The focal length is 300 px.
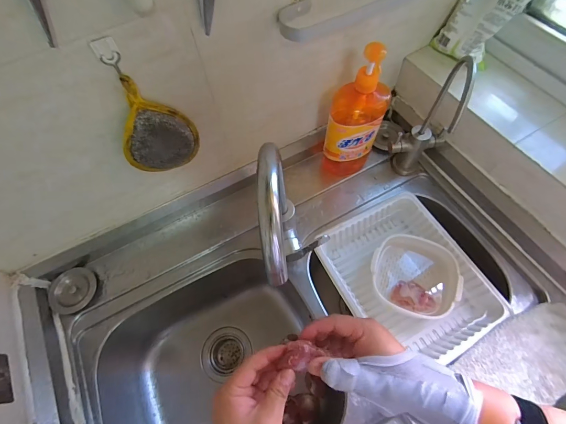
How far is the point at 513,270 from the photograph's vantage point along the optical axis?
1.835ft

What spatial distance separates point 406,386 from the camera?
0.287 meters

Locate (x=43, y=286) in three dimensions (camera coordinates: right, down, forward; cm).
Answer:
(-44.4, 13.8, 55.3)

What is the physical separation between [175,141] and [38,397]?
0.427 meters

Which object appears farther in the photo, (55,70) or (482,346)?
(482,346)

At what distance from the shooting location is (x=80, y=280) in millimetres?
564

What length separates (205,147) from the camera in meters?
0.530

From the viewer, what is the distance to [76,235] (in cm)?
52.7

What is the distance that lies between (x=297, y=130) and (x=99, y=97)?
14.13 inches

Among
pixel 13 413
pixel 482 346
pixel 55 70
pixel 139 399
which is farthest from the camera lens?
pixel 139 399

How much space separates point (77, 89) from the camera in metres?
0.350

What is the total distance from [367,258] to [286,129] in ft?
1.022

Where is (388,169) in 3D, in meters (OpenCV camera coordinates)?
(0.235, -0.095, 0.664)

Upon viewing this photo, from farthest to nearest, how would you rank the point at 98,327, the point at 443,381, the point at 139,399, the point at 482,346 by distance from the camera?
the point at 139,399
the point at 98,327
the point at 482,346
the point at 443,381

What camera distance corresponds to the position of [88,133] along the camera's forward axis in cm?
39.6

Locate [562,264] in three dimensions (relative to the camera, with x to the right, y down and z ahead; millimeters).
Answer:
(484, 90, 516)

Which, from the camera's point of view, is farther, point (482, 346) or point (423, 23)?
point (423, 23)

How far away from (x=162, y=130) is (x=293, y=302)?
1.510 ft

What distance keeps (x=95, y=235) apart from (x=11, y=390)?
0.247 metres

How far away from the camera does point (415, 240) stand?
615 mm

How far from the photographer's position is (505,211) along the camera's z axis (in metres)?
0.565

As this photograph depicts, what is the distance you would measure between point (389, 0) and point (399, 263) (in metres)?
0.478

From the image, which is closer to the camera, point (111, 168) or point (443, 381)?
point (443, 381)
